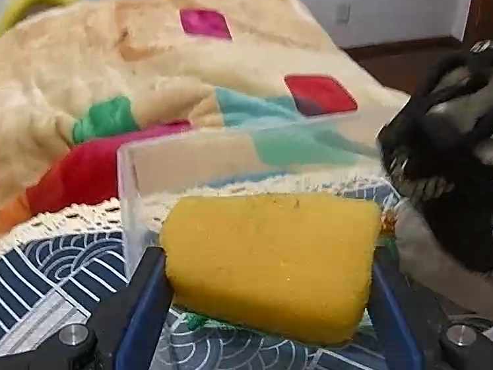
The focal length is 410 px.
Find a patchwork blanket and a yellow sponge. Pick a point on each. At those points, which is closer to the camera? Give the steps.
Patchwork blanket: pixel (79, 79), depth ≈ 55.5 cm
Yellow sponge: pixel (277, 264), depth ≈ 9.9 cm
Comparison: 9.9 < 55.5
Answer: yellow sponge
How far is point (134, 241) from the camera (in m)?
0.159
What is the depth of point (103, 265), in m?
0.229
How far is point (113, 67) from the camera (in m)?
0.579
